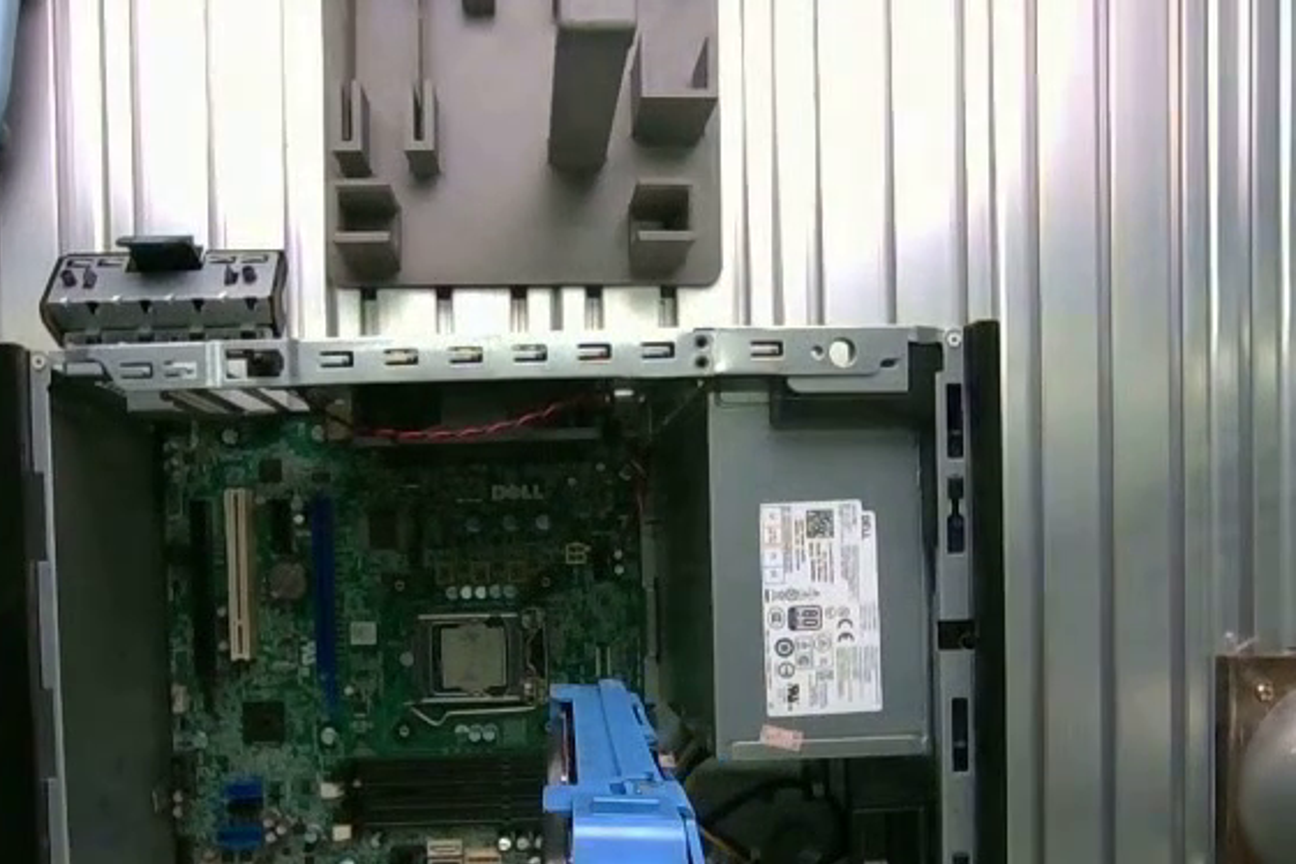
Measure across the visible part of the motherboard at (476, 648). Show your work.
Physical span ≈ 24.5 cm
Endpoints: (172, 657), (646, 644)
Span in pixels = √((646 - 172)² + (657 - 644)²) = 474 px
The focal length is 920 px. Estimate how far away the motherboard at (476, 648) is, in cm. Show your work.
Distance = focal length · physical span / span in pixels = 920 · 24.5 / 474 = 47.6 cm
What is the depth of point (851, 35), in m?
0.486
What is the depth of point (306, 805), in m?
0.474
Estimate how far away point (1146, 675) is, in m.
0.497
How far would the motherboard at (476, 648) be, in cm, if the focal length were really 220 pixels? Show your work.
Distance = focal length · physical span / span in pixels = 220 · 24.5 / 474 = 11.4 cm
